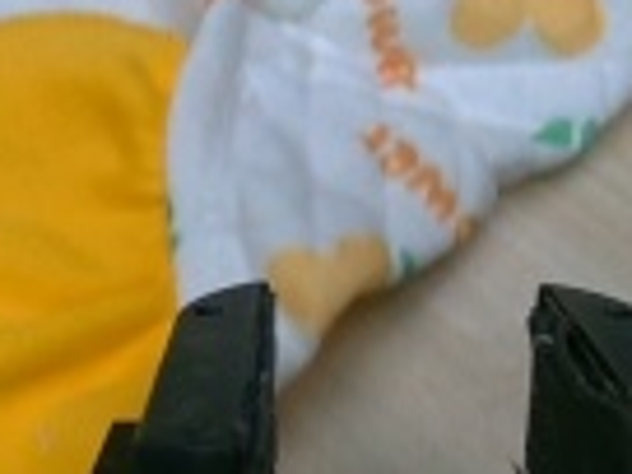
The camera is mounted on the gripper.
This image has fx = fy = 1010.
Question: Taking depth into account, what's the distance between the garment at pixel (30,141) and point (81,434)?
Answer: 0.044 m

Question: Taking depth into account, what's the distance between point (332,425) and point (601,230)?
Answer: 0.050 m

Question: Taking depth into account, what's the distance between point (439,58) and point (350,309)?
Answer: 0.042 m

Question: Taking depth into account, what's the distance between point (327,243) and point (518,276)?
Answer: 0.031 m

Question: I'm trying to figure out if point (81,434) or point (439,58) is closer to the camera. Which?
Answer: Point (81,434)

